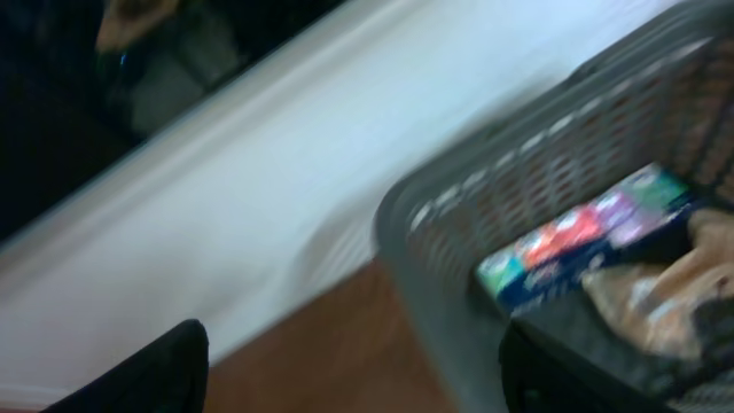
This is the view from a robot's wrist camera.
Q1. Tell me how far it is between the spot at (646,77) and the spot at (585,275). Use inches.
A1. About 9.6 in.

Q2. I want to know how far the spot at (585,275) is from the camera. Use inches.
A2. About 18.8 in.

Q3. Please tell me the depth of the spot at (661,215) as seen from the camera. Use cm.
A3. About 45.4 cm.

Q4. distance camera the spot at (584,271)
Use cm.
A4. About 47.4 cm.

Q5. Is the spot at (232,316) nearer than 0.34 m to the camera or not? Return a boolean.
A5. False

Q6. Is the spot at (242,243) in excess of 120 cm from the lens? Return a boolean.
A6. False

